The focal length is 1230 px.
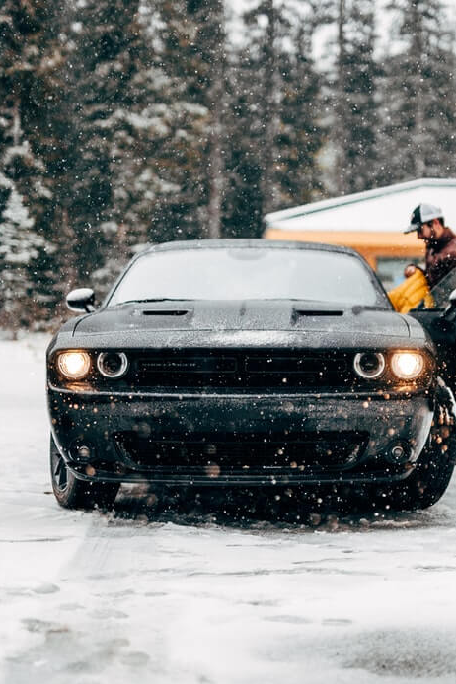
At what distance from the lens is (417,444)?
5.70 metres

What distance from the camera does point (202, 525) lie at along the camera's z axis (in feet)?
19.6

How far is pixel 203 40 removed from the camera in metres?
47.0

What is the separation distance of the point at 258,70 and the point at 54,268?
1531 cm

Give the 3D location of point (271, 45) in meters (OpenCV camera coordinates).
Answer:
(1.76, -11.88, 48.92)

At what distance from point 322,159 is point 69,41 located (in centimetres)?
2201

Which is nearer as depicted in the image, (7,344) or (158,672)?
(158,672)

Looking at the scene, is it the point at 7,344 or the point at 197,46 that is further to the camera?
the point at 197,46

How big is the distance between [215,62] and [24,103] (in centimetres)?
939

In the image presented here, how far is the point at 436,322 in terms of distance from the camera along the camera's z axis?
741cm

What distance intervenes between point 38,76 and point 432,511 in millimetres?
36099

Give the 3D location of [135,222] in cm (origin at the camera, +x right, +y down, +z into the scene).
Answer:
(-333, -432, 4422)

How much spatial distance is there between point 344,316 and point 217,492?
1.62 meters

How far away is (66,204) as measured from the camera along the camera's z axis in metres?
44.3

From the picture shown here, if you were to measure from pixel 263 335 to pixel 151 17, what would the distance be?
41.8m

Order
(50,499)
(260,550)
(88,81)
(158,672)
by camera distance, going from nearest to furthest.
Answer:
1. (158,672)
2. (260,550)
3. (50,499)
4. (88,81)

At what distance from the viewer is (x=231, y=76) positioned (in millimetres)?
49347

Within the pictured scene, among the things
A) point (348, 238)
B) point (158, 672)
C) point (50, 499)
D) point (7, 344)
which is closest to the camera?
point (158, 672)

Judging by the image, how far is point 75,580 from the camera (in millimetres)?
4681

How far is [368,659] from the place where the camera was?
3662 mm

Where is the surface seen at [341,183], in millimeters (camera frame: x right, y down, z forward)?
(4815, -6751, 52079)

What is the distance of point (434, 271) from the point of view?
8.72m

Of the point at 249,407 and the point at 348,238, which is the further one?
the point at 348,238
